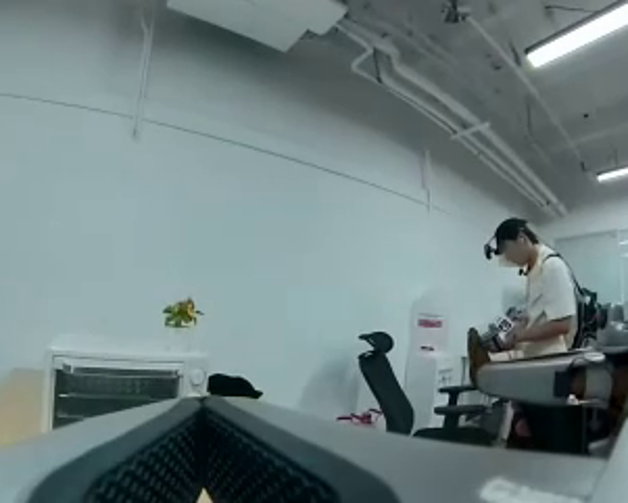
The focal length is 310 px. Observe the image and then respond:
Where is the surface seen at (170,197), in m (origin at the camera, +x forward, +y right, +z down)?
(1.540, -0.748, -0.298)

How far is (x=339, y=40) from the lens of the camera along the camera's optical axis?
2465 millimetres

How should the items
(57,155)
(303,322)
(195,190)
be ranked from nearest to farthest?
(57,155)
(195,190)
(303,322)

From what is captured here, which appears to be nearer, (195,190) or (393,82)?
(195,190)

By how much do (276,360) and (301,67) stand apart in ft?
6.96

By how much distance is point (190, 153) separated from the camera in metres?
1.65

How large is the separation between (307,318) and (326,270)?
349mm

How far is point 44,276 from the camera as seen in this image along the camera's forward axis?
108.4 cm

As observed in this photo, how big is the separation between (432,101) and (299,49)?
115.0 centimetres

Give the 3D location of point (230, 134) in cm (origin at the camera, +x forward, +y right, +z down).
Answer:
(182.9, -47.7, -72.5)

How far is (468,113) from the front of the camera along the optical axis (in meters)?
2.67

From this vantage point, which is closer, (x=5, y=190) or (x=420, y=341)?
(x=5, y=190)

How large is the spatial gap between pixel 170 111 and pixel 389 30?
5.472 feet

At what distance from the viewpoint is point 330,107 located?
2439mm

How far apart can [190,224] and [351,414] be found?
175.8 cm

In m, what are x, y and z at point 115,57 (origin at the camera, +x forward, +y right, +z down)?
(1.398, -1.057, -1.168)

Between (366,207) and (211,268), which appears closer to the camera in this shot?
(211,268)

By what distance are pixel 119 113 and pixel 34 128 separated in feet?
1.56

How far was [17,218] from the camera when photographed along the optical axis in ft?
3.34

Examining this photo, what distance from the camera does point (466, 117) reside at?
2.72m

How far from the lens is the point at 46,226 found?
110.9cm

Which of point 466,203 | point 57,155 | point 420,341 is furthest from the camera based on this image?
point 466,203

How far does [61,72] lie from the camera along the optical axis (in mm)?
1187
